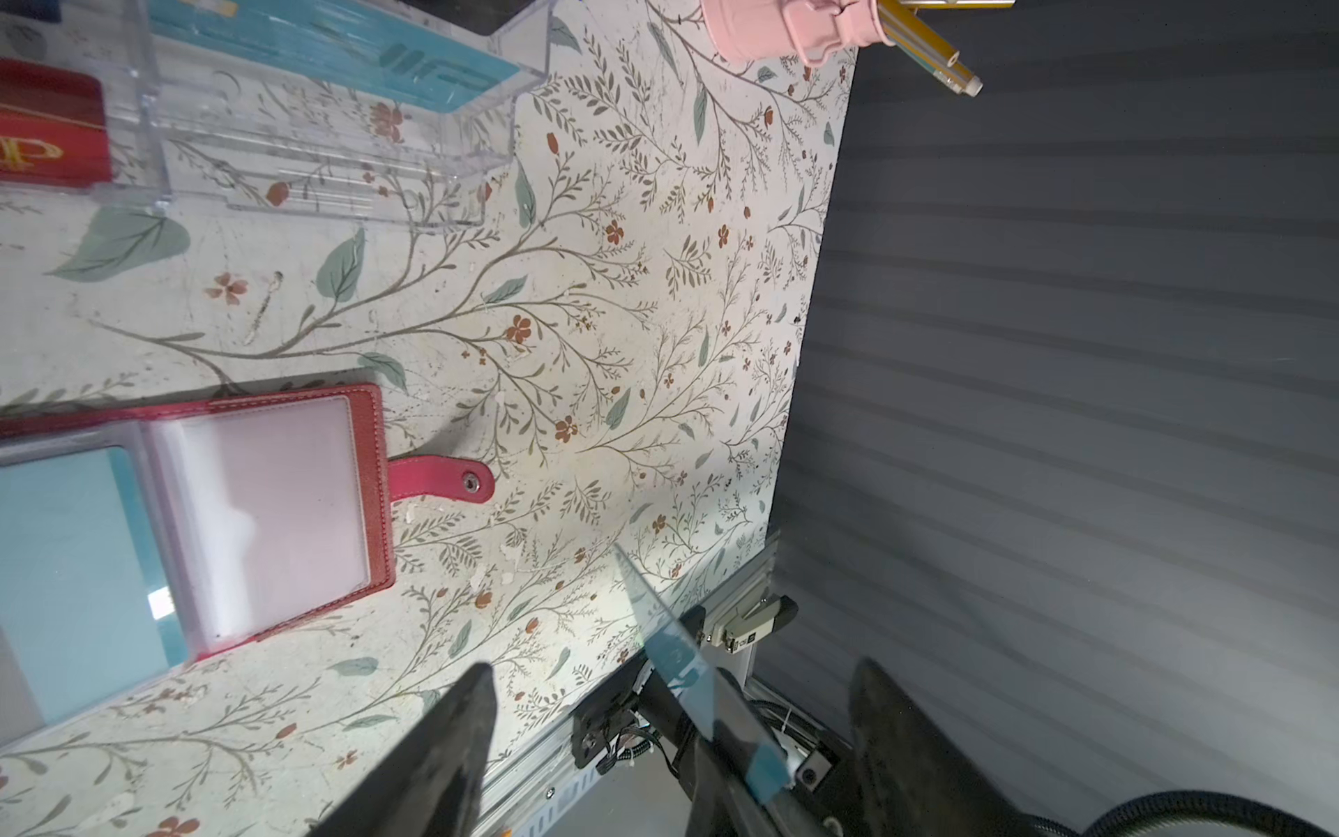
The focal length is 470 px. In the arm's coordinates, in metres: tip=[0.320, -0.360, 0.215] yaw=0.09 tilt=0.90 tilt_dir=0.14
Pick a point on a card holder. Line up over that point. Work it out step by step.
Card holder: at (370, 471)
Going straight down, the gripper lands at: (315, 427)
Error right in the image ≈ 0.016 m
Error up in the image ≈ -0.029 m
Image right, in the arm's axes = (cos(yaw), sin(yaw)) = (cos(0.09), sin(0.09)) = (0.996, 0.090)
Image up, in the arm's axes = (-sin(yaw), cos(yaw)) = (-0.090, 0.996)
Move = error right * image right + error up * image up = 0.016 * (0.996, 0.090) + (-0.029) * (-0.090, 0.996) = (0.019, -0.027) m
Goal = tip + move = (0.320, -0.360) + (0.019, -0.027) = (0.339, -0.387) m
Distance to move = sqrt(0.019^2 + (-0.027)^2) = 0.033 m
Lined up before moving (within 0.02 m)? 0.033 >= 0.02, so no
